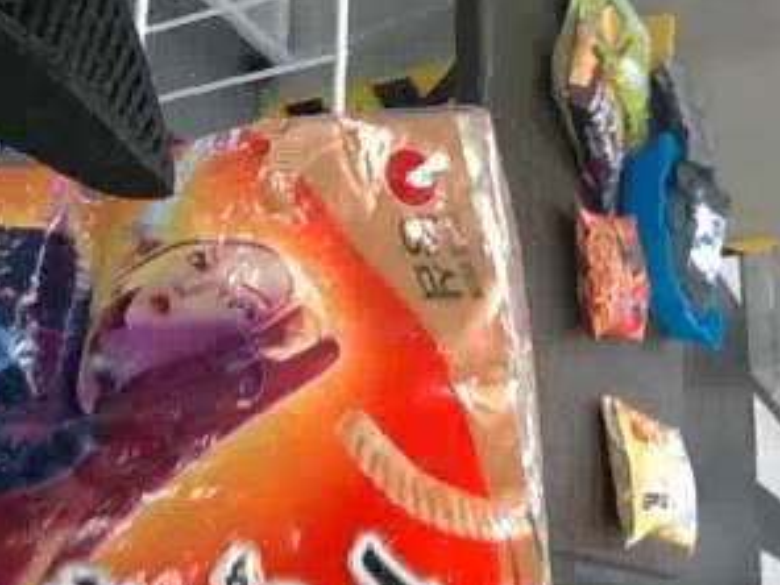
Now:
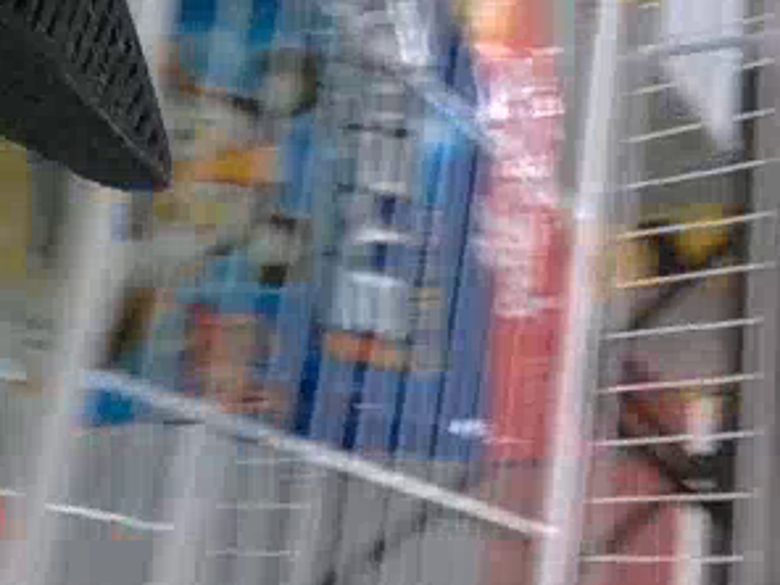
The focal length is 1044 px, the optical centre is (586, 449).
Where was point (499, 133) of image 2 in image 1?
out of view
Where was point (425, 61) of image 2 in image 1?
out of view
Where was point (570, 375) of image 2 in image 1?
hidden
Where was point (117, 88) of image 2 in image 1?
on the gripper
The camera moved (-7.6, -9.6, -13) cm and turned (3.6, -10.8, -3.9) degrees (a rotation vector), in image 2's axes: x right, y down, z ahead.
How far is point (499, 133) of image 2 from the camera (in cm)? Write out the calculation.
Same point in image 1: out of view, so can't triangulate
Depth ~ 49.8 cm
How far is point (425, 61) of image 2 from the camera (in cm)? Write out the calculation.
Same point in image 1: out of view, so can't triangulate
Depth ~ 47.5 cm
